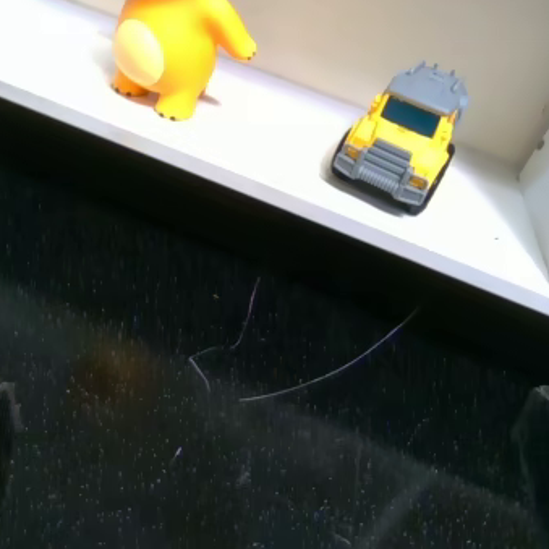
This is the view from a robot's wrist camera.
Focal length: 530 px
Q1. After img = np.flipud(img), which side of the yellow truck is the orange toy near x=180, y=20 on, left or right?
Options: right | left
A1. left

Q2. Is pulling the orange toy to the right in the photo a way to move it away from the yellow truck?
Options: no | yes
A2. no

Q3. If you crop this photo from the bottom edge upward, is the orange toy the last of the two to be cut away, compared with the yellow truck?
Options: yes | no
A3. yes

Q4. Scanning this photo from bottom to top, which do you reach first, the orange toy or the yellow truck?
Options: the yellow truck | the orange toy
A4. the yellow truck

